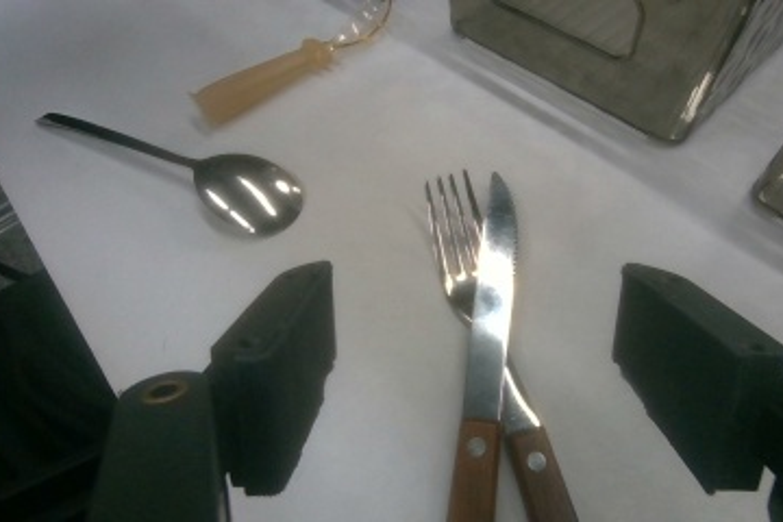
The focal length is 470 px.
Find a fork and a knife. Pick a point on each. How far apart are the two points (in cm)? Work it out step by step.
Fork: pixel (453, 222), depth ≈ 20.9 cm
Knife: pixel (473, 496), depth ≈ 14.3 cm
Offset in the image plane ≈ 8.8 cm
Depth offset = 20.9 - 14.3 = 6.6 cm
Distance = √(offset in the image plane² + depth offset²) = √(8.8² + 6.6²) = 11.0 cm
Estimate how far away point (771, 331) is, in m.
0.173
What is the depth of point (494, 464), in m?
0.147
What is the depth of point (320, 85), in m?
0.265
